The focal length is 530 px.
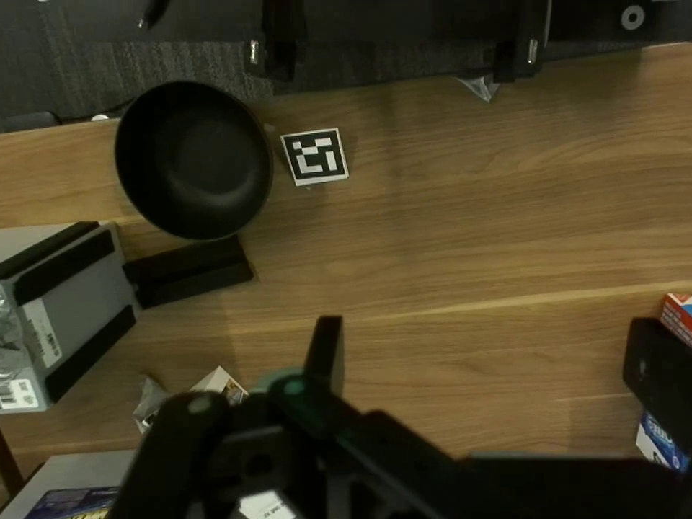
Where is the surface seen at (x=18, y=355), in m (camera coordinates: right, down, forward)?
(-0.308, 0.091, 0.527)

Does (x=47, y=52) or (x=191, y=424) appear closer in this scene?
(x=191, y=424)

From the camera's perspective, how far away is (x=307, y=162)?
63.1cm

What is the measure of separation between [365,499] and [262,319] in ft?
2.106

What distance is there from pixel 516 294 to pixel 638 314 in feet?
0.531

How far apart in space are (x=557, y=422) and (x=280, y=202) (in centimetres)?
49.0

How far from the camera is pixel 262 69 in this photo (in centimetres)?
47.0

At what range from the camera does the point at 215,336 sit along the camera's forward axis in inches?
29.32

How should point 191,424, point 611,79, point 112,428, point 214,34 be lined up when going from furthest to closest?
point 112,428, point 611,79, point 214,34, point 191,424

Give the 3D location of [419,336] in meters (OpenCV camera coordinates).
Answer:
(0.100, 0.105, 0.707)

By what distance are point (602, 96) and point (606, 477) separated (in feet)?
1.941

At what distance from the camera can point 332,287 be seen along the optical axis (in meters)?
0.698

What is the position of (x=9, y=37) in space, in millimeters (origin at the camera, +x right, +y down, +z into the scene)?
(-852, -565, 1427)

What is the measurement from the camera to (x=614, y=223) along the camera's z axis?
625mm

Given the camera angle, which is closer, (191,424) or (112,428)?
(191,424)

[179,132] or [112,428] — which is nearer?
[179,132]

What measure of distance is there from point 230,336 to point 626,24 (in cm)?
58.8

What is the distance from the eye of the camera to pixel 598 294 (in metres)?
0.657

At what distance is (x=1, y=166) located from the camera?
69.0 cm

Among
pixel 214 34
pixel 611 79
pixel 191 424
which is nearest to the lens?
pixel 191 424

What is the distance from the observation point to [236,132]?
2.092 ft

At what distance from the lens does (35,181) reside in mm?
691

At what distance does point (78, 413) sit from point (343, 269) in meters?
0.466
